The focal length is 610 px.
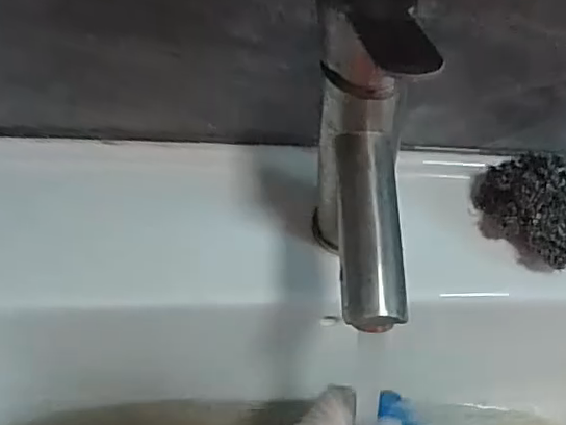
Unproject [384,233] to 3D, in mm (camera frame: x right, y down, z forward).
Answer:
(50, 10, 291)

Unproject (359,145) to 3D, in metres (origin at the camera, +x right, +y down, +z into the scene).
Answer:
(0.041, -0.033, 0.316)

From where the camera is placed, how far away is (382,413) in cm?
33.6

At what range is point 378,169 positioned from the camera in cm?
31.0

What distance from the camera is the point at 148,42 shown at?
15.85 inches

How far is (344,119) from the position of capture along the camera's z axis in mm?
321

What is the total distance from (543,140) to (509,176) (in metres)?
0.067

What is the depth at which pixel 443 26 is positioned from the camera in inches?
14.65

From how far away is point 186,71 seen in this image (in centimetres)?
41.6

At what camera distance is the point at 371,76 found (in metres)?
0.298

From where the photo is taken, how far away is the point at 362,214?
0.974ft

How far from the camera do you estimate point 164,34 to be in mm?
398

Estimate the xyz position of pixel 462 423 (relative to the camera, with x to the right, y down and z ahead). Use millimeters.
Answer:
(144, 170, 459)
